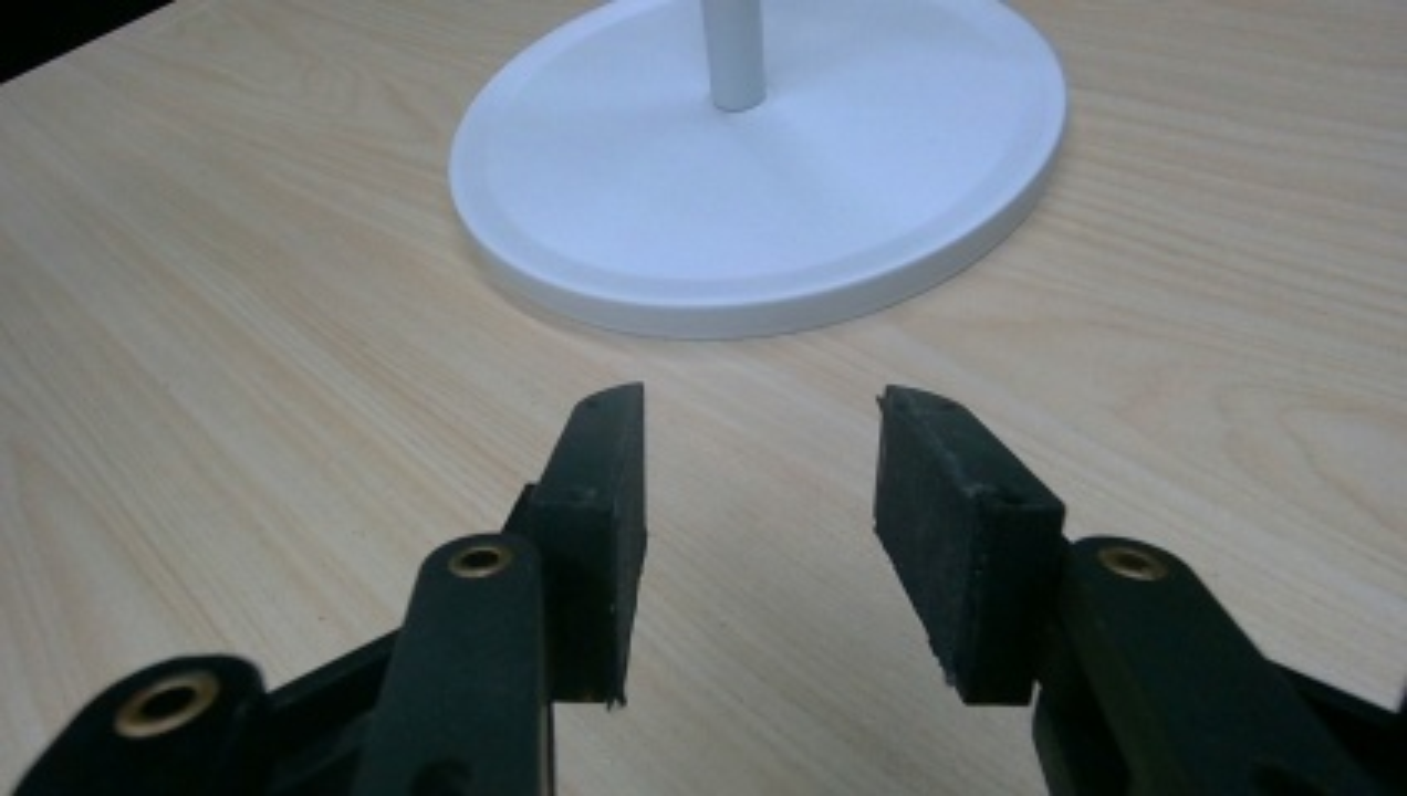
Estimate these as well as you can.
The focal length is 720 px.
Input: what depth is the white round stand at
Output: 22.2 cm
